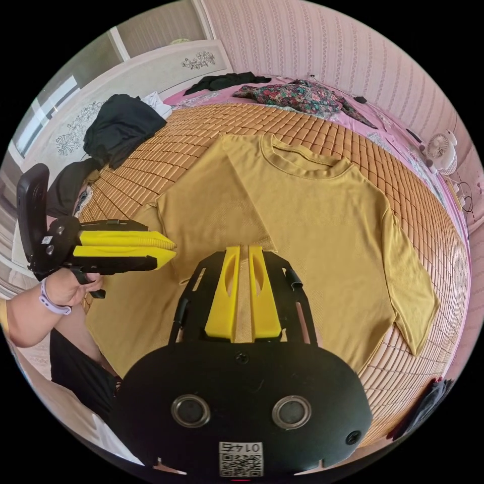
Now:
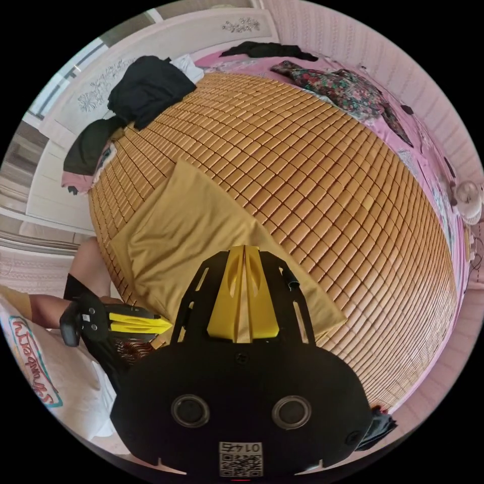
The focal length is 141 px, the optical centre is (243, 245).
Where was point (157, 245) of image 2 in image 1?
[138, 285]
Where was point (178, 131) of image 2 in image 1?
[153, 161]
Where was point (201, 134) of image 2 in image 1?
[177, 159]
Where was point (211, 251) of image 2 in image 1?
hidden
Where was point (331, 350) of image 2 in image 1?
[386, 354]
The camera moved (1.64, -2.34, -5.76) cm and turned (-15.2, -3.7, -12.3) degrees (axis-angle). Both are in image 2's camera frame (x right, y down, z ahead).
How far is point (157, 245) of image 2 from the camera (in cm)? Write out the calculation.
In image 1: (138, 285)
Lens distortion: too large to triangulate
Depth by eye ≈ 25.1 cm
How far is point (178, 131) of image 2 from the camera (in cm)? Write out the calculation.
In image 1: (153, 161)
Lens distortion: too large to triangulate
Depth by eye ≈ 28.6 cm
